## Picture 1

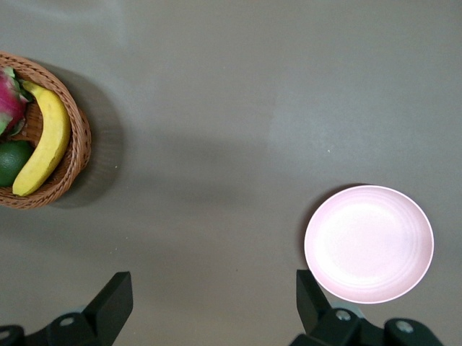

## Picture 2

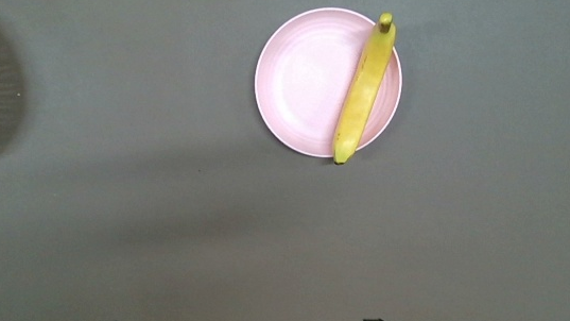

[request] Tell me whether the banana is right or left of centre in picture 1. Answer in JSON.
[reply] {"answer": "left"}
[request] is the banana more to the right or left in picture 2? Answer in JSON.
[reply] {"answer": "right"}
